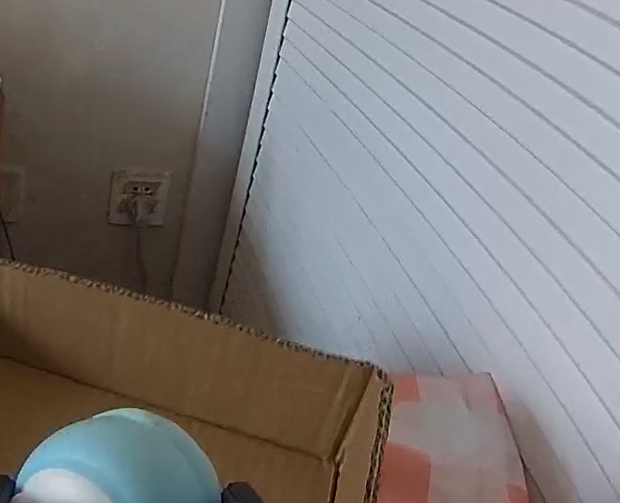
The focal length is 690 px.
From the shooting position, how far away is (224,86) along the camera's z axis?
0.92 m

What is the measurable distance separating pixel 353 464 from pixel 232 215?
730 millimetres

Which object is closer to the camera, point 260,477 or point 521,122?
point 260,477

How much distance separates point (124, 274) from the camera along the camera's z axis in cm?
106.1

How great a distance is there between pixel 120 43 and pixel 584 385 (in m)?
0.71

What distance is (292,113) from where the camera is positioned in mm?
812

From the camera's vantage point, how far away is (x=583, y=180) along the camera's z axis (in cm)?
38.2

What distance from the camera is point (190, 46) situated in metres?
0.89

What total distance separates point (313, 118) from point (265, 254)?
20.6cm

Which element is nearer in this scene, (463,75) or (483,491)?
(483,491)

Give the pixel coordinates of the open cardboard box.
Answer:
(359, 431)

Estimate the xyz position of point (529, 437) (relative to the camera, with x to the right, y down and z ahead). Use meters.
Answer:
(0.142, 0.109, 0.410)

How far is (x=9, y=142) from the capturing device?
0.89 m

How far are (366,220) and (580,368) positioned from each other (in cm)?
29.6

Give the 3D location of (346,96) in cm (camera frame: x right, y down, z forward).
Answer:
(4.1, -15.3, 68.2)

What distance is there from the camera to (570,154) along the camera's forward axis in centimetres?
39.2

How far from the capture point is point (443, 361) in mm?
508

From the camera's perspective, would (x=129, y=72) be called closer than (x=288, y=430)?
No
